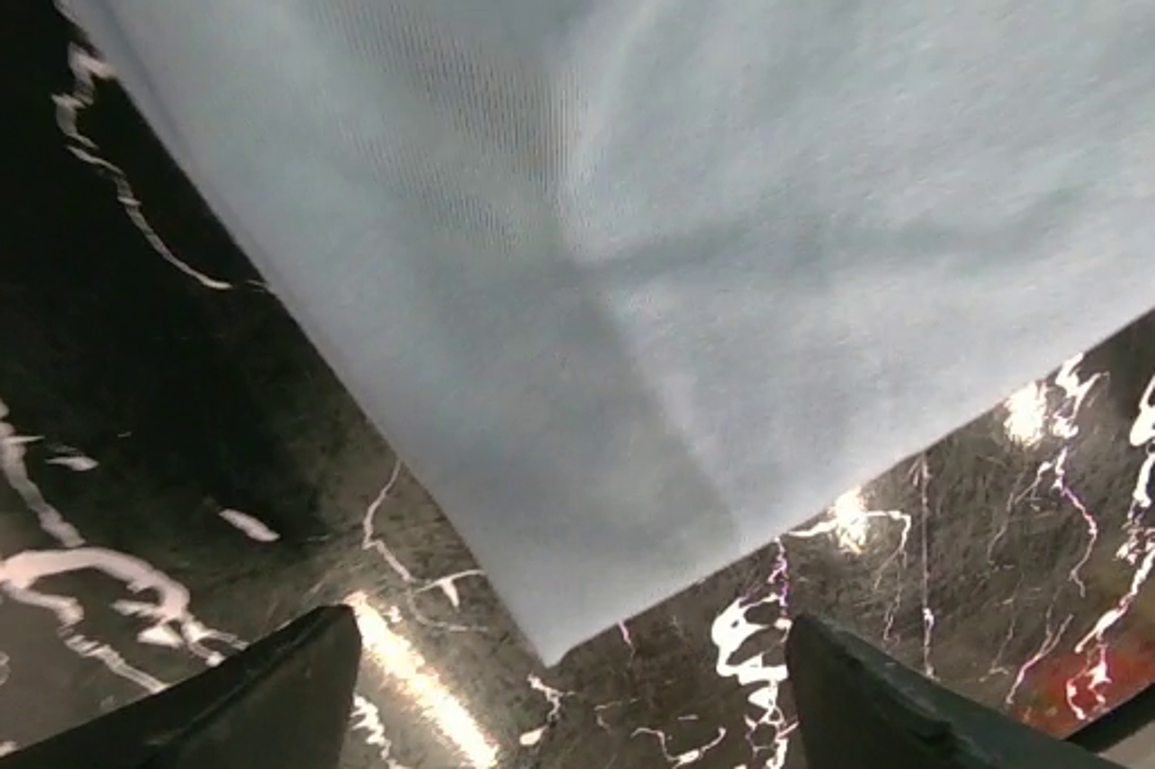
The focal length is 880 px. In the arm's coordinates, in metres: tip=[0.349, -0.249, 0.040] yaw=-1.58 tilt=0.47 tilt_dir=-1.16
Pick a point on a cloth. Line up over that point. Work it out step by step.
Cloth: pixel (656, 247)
Going straight down, the gripper lands at: (542, 582)
Error right in the image ~ 0.020 m
Error up in the image ~ 0.057 m
Image right, in the arm's axes = (cos(yaw), sin(yaw)) = (cos(-1.58), sin(-1.58)) = (-0.009, -1.000)
Image up, in the arm's axes = (-sin(yaw), cos(yaw)) = (1.000, -0.009)
Move = error right * image right + error up * image up = 0.020 * (-0.009, -1.000) + 0.057 * (1.000, -0.009) = (0.057, -0.021) m
Target = tip + move = (0.349, -0.249) + (0.057, -0.021) = (0.406, -0.270) m
Distance to move = sqrt(0.057**2 + (-0.021)**2) = 0.061 m
Lined up before moving (within 0.02 m)? 0.061 >= 0.02, so no
